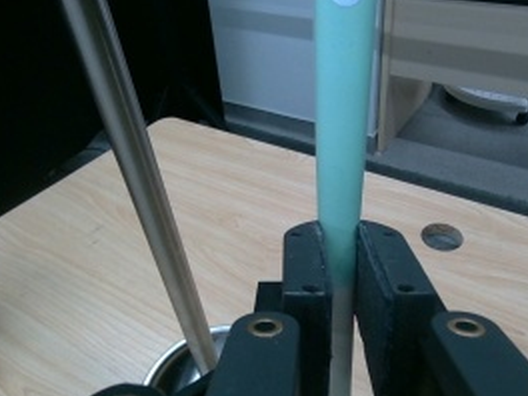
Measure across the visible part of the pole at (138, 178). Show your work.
Real span ≈ 1.7 cm
Edges: (127, 183), (159, 172)
Span in the image = √((159 − 127)² + (183 − 172)²) = 34 px
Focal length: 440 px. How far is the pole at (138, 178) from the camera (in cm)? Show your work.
Depth = focal length × real span / span in the image = 440 × 1.7 / 34 = 22.0 cm
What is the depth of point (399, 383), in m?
0.081
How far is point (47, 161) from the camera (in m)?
1.759
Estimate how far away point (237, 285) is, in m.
0.489
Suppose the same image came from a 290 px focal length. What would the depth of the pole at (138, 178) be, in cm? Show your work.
Depth = focal length × real span / span in the image = 290 × 1.7 / 34 = 14.5 cm
